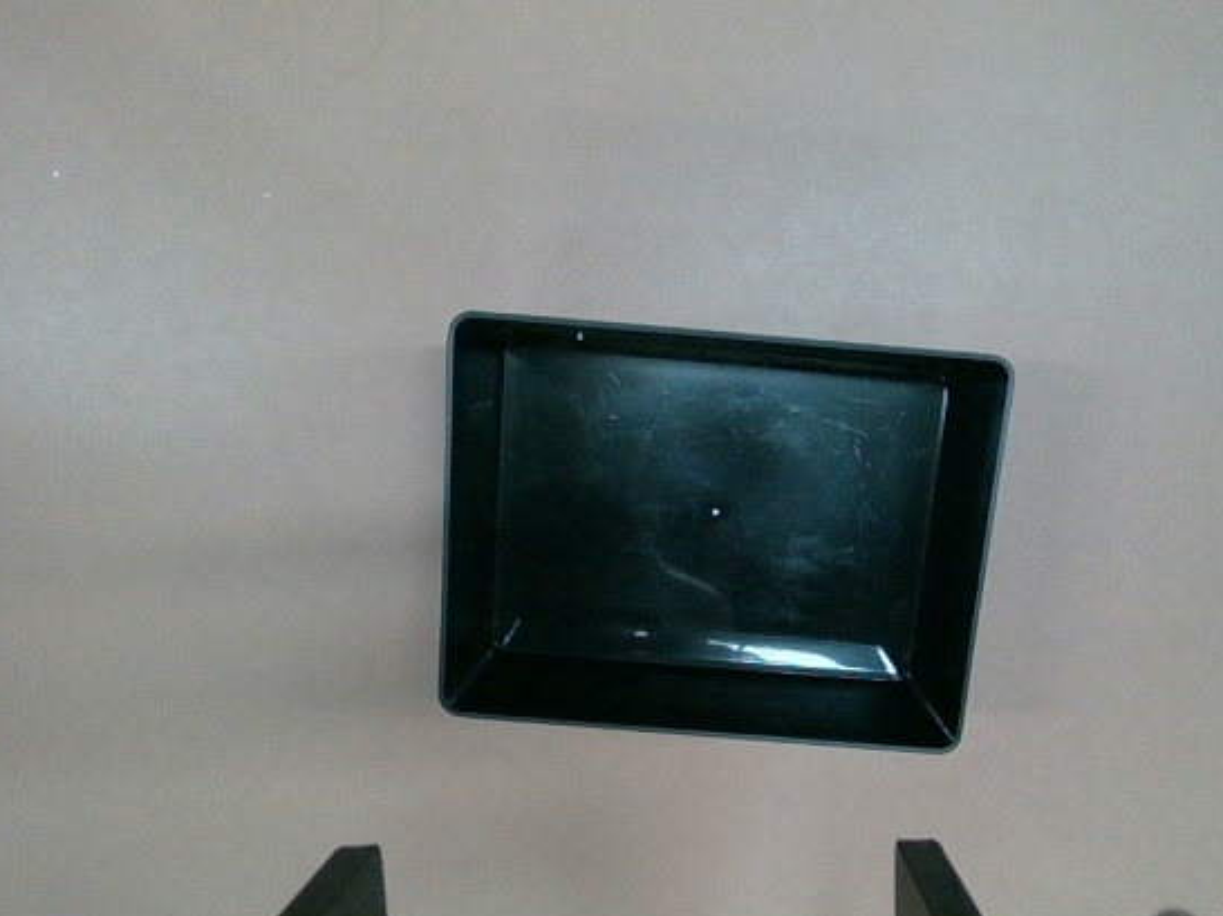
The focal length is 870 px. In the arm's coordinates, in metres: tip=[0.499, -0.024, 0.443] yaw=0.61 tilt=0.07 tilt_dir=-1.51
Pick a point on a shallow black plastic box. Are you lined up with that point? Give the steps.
Shallow black plastic box: at (720, 536)
Where the gripper would land: (699, 513)
Offset right in the image ≈ 0.014 m
Offset up in the image ≈ -0.016 m
Image right, in the arm's axes = (cos(yaw), sin(yaw)) = (cos(0.61), sin(0.61)) = (0.820, 0.573)
Image up, in the arm's axes = (-sin(yaw), cos(yaw)) = (-0.573, 0.820)
Move = offset right × image right + offset up × image up = 0.014 × (0.820, 0.573) + (-0.016) × (-0.573, 0.820) = (0.021, -0.005) m
New position = tip + move = (0.499, -0.024) + (0.021, -0.005) = (0.520, -0.029) m
Distance to move = √(0.021² + (-0.005)²) = 0.022 m
Lined up (within 0.02 m)? 0.022 ≥ 0.02, so no
